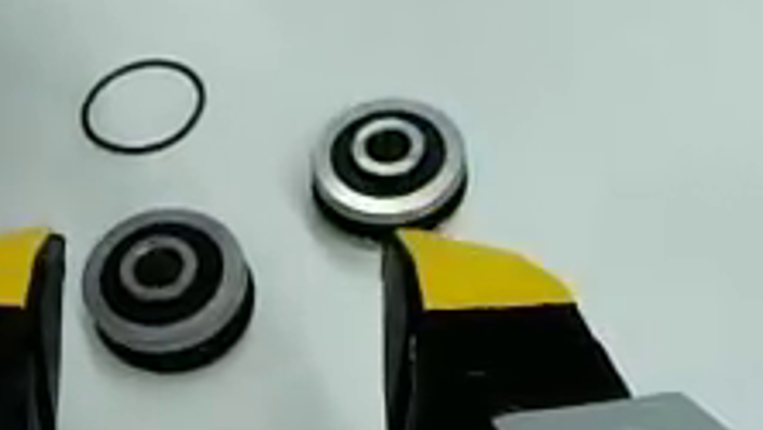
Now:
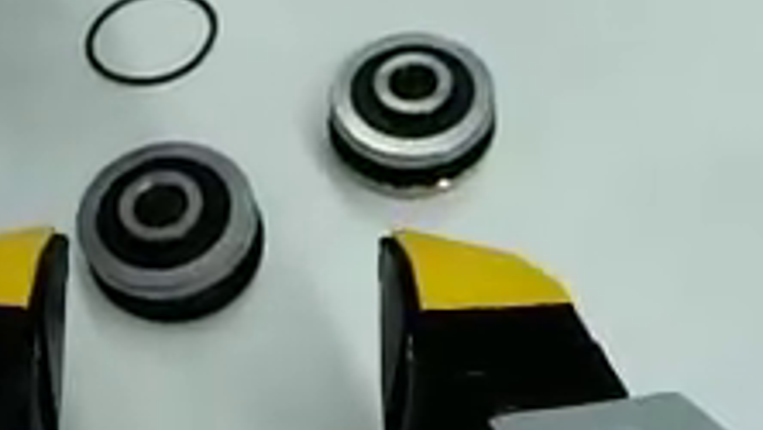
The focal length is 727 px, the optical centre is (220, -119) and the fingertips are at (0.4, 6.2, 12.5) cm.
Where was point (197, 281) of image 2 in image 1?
[192, 336]
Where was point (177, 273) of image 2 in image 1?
[173, 329]
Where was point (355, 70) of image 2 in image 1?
[335, 135]
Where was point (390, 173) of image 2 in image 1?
[370, 229]
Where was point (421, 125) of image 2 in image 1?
[397, 185]
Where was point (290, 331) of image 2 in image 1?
[282, 381]
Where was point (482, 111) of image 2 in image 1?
[454, 169]
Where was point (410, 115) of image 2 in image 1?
[387, 176]
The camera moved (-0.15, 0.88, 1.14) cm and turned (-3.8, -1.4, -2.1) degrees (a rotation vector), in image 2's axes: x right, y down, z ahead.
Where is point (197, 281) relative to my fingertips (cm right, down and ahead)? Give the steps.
Match in image 1: (192, 336)
Lens distortion: too large to triangulate
Depth ≈ 13.8 cm
Right of the camera ≈ -0.5 cm
Down from the camera ≈ 8.5 cm
From the fingertips = (right, down, depth) − fingertips = (-0.5, 8.5, 13.8) − (0.4, 6.2, 12.5) = (-0.9, 2.3, 1.3) cm
Is that point where the fingertips would close? no
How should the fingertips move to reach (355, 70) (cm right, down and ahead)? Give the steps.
Match in image 1: (335, 135)
Lens distortion: too large to triangulate
Depth ≈ 18.2 cm
Right of the camera ≈ 3.5 cm
Down from the camera ≈ 4.9 cm
From the fingertips = (right, down, depth) − fingertips = (3.5, 4.9, 18.2) − (0.4, 6.2, 12.5) = (3.1, -1.3, 5.7) cm
Is that point where the fingertips would close? no
